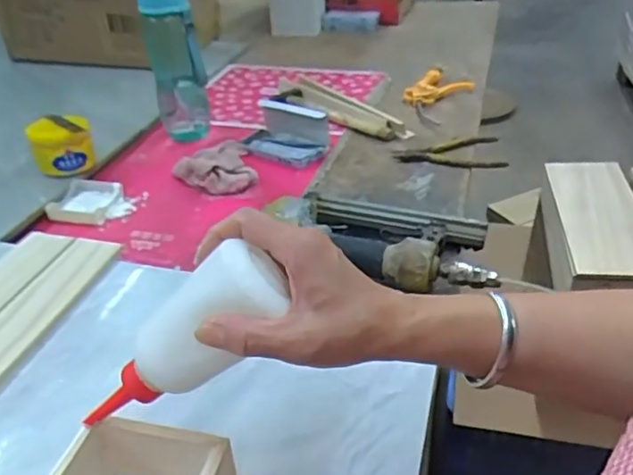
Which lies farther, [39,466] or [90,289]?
[90,289]

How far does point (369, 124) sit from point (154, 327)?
62.3 centimetres

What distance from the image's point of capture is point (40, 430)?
453 mm

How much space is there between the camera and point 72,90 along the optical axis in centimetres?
110.7

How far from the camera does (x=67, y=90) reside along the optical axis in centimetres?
111.0

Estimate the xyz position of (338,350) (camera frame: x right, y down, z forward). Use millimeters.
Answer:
(13, 66, 340)

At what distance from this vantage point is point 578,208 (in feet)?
2.500

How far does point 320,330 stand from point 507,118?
8.355 feet

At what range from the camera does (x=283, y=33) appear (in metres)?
1.379

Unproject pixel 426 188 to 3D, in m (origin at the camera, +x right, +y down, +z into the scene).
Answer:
(0.143, -0.063, 0.760)

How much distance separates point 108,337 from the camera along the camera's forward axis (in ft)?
1.744

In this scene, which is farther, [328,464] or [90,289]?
[90,289]

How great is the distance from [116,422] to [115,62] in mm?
979

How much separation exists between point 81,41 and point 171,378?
101.3cm

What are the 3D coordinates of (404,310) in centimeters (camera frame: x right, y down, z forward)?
(5.4, 4.4, 35.4)

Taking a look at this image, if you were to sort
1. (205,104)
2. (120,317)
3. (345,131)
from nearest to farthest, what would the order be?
(120,317), (345,131), (205,104)

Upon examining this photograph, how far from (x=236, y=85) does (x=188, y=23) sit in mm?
303

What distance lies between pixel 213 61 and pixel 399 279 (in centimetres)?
86.5

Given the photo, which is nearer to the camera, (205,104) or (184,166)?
(184,166)

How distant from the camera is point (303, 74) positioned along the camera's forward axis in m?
1.113

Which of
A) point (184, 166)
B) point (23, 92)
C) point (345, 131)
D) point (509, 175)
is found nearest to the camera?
point (184, 166)

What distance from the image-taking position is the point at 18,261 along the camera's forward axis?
2.074ft

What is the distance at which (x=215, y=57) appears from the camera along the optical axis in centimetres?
128.0
